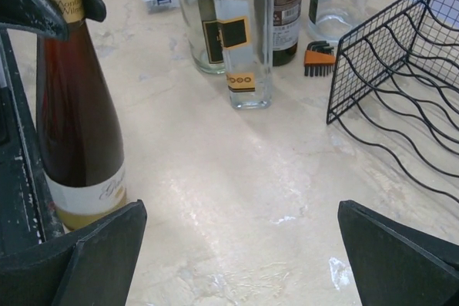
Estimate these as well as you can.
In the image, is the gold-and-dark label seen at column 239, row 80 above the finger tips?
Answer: Yes.
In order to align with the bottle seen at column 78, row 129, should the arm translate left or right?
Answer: Left.
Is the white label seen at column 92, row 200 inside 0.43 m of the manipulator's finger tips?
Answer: Yes.
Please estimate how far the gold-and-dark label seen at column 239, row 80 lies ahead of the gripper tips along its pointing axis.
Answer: 29.5 cm.
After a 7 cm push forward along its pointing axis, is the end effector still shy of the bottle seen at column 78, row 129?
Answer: Yes.
